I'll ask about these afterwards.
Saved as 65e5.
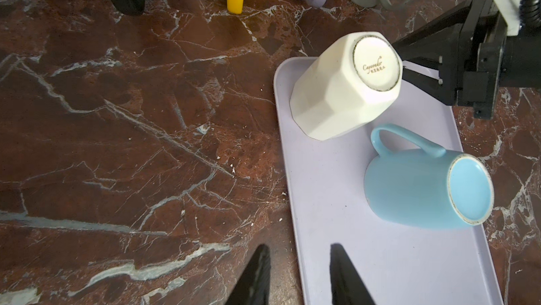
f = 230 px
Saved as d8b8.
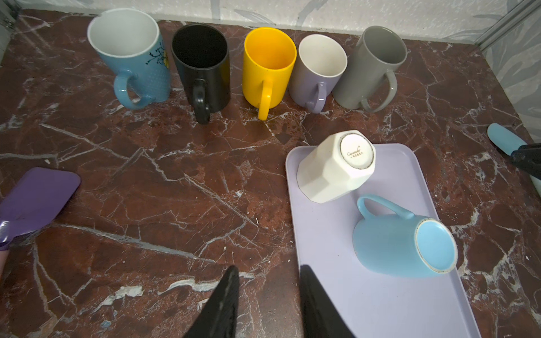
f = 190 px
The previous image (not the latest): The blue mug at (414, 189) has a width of eight centimetres.
